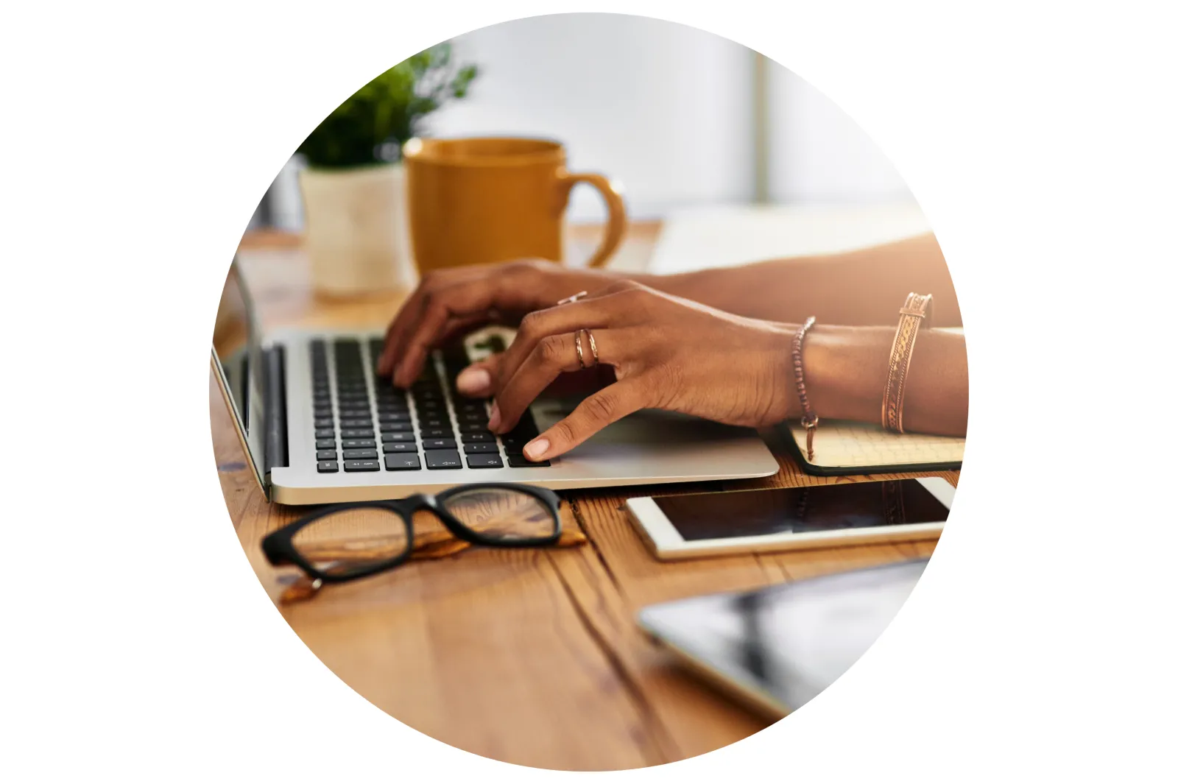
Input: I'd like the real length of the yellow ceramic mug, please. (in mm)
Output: about 126 mm
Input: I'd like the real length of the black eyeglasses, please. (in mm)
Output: about 121 mm
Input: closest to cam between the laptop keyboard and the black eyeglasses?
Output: the black eyeglasses
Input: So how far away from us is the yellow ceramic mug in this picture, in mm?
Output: about 911 mm
